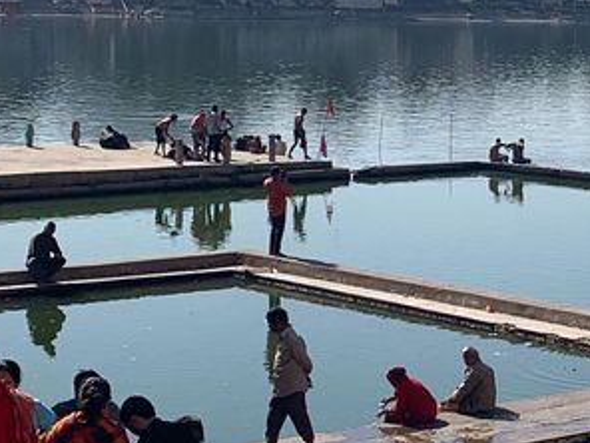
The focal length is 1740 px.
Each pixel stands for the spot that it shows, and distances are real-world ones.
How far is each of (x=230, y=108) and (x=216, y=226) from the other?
34.3 metres

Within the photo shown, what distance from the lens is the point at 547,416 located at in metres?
14.5

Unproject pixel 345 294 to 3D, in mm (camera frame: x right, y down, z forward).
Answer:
(657, 939, 22433)

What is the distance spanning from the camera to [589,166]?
4622 centimetres

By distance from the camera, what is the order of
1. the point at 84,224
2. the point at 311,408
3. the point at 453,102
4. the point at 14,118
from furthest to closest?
the point at 453,102 → the point at 14,118 → the point at 84,224 → the point at 311,408

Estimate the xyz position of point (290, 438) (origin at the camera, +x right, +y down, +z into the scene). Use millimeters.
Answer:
(-38, 1714, 13823)

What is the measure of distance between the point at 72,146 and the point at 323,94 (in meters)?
34.3

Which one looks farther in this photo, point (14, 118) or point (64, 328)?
point (14, 118)

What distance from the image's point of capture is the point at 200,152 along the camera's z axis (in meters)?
34.8

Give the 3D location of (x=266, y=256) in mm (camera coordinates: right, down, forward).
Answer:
(-398, 482, 24055)

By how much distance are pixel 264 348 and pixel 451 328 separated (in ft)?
8.66

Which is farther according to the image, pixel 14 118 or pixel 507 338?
pixel 14 118

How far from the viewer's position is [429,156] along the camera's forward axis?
46.0 meters

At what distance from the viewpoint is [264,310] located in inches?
871

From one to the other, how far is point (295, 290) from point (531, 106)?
47.1 metres

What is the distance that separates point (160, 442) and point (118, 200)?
24440mm

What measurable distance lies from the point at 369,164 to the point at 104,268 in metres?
20.6

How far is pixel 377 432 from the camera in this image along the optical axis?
13.7 m

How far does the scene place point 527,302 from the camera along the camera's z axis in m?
20.9

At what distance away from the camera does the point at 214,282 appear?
2368 centimetres

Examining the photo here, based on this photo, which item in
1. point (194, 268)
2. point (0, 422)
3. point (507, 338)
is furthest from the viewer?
point (194, 268)

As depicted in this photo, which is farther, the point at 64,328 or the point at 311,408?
the point at 64,328

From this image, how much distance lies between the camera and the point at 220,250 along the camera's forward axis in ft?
85.3
